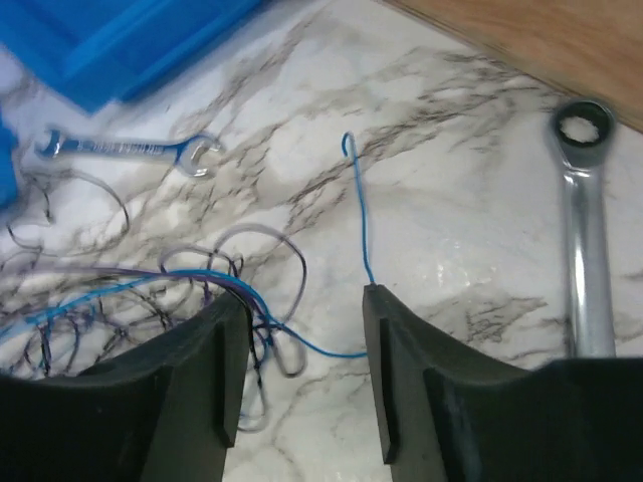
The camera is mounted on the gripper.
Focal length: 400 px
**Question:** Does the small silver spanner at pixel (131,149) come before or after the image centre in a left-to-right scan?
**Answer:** before

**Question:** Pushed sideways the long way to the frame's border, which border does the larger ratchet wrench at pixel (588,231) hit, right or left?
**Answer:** left

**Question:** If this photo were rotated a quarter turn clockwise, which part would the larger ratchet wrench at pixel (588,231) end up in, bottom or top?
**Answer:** bottom

